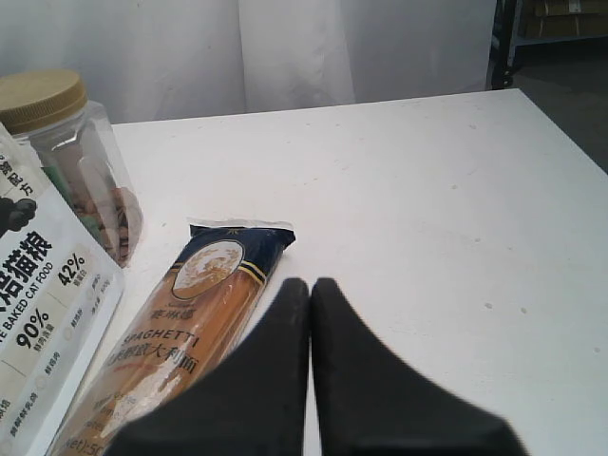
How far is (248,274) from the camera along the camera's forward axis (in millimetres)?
335

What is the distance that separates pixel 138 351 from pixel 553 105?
2.23 metres

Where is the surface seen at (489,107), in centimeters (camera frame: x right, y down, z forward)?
(23.9, -13.0, 60.4)

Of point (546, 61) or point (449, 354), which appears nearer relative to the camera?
point (449, 354)

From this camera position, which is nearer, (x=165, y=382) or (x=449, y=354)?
(x=165, y=382)

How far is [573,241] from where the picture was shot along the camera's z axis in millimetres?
386

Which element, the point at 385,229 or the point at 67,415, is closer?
the point at 67,415

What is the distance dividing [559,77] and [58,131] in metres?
2.54

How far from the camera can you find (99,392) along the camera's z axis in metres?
0.26

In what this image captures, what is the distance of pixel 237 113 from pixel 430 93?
0.33 metres

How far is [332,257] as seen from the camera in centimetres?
39.0

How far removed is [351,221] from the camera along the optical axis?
0.43 meters

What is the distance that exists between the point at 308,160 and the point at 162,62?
13.15 inches

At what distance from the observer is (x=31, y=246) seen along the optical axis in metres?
0.28

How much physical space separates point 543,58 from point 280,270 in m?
2.65

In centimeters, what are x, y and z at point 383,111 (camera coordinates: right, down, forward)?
(10.7, -13.0, 62.3)

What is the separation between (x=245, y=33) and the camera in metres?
0.71

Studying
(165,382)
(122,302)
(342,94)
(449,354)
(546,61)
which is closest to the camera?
(165,382)

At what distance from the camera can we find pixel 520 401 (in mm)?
278

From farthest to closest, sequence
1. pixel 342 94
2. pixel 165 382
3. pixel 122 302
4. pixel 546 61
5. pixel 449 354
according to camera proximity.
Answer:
pixel 546 61, pixel 342 94, pixel 122 302, pixel 449 354, pixel 165 382

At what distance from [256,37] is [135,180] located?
0.32 m

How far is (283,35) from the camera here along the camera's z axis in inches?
27.65

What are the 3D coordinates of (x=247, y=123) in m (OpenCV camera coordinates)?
(-0.074, -0.114, 0.628)
